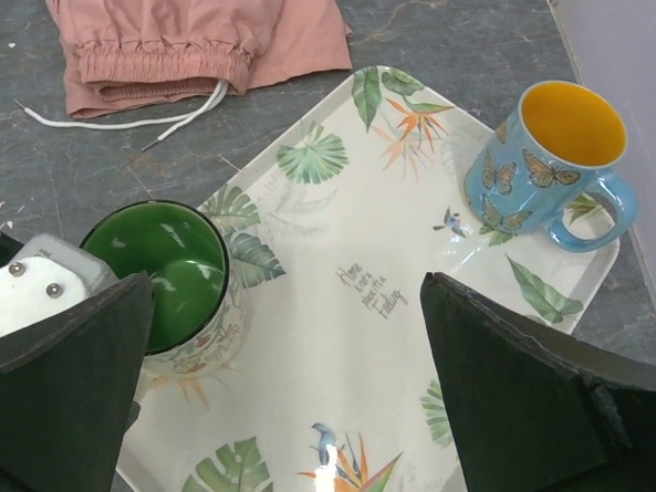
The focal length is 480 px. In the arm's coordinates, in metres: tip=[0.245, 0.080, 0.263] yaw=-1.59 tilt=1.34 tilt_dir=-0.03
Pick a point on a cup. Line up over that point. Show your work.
Cup: pixel (519, 163)
Going straight down, the gripper lands at: (276, 389)
Gap right in the image ≈ 0.185 m
Gap up in the image ≈ 0.158 m
Image right, in the arm's axes = (cos(yaw), sin(yaw)) = (cos(-1.59), sin(-1.59)) = (-0.019, -1.000)
Image up, in the arm's axes = (-sin(yaw), cos(yaw)) = (1.000, -0.019)
Move = gap right · image right + gap up · image up = 0.185 · (-0.019, -1.000) + 0.158 · (1.000, -0.019) = (0.154, -0.188) m
Goal = tip + move = (0.245, 0.080) + (0.154, -0.188) = (0.399, -0.108) m
Length of the move = √(0.154² + (-0.188)²) = 0.243 m
Already lined up (within 0.02 m)? 0.243 ≥ 0.02, so no
